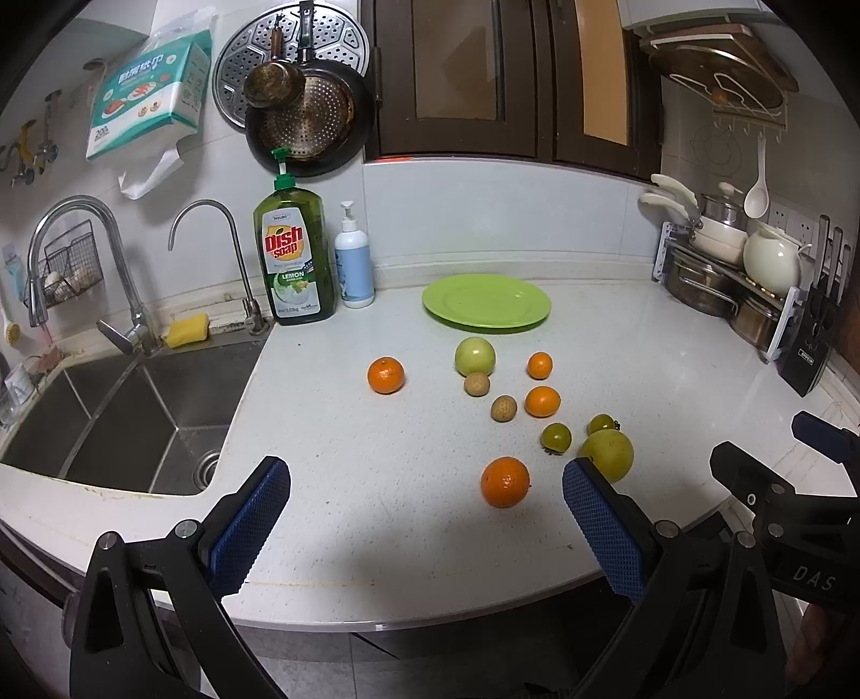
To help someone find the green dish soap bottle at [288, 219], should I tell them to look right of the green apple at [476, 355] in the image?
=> No.
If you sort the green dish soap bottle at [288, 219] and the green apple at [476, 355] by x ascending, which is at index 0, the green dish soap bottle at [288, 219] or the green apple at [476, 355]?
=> The green dish soap bottle.
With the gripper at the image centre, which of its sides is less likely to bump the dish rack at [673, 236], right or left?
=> Left.
